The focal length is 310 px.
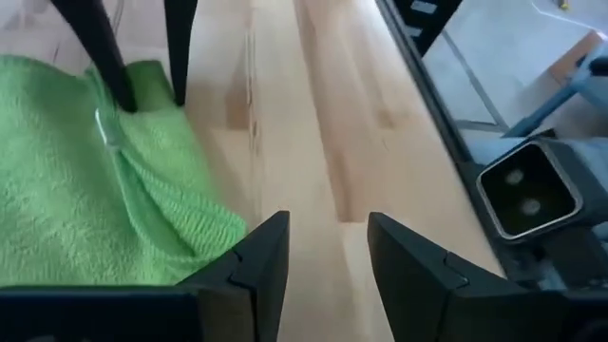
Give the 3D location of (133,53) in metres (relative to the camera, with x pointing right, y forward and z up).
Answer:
(-0.104, 0.184, 0.072)

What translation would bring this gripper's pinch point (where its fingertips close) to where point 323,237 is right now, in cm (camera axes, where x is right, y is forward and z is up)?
(-0.2, 4.5, -1.3)

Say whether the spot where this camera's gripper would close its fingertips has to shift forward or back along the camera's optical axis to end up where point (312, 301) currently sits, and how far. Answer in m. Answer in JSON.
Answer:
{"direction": "forward", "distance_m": 0.028}

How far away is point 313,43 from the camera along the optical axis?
24.0 centimetres

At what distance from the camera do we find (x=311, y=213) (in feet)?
0.524

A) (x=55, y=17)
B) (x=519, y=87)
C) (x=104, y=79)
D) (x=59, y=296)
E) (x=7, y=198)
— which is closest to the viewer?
(x=59, y=296)

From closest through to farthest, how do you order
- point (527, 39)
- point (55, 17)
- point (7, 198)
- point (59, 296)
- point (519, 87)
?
point (59, 296), point (7, 198), point (55, 17), point (519, 87), point (527, 39)

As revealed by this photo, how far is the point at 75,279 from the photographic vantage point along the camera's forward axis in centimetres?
11.6

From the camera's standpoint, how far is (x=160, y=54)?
0.621 ft

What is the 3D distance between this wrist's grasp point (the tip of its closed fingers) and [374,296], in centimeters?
5.9

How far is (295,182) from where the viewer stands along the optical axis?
166 mm

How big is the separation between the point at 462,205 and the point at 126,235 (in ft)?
0.609

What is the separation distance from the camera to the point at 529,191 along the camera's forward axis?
0.517 feet

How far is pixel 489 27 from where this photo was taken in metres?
2.507

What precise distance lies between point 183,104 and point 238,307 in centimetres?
14.9

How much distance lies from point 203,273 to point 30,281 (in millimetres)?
95

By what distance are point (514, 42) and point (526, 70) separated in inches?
15.28

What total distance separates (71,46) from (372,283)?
210 mm

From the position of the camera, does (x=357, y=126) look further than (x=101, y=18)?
Yes

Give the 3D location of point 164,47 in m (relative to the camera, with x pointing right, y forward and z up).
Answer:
(-0.090, 0.194, 0.080)

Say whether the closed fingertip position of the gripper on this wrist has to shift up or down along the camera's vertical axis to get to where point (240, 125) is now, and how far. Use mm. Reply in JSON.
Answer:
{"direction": "up", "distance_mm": 47}

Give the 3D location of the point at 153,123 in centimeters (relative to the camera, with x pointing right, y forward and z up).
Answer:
(-7.9, 15.9, 2.6)

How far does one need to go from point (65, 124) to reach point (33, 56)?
52mm

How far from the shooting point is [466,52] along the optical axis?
2.130 metres

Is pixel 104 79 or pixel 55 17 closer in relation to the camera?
pixel 104 79

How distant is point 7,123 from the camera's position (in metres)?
0.135

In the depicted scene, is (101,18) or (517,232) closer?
(101,18)
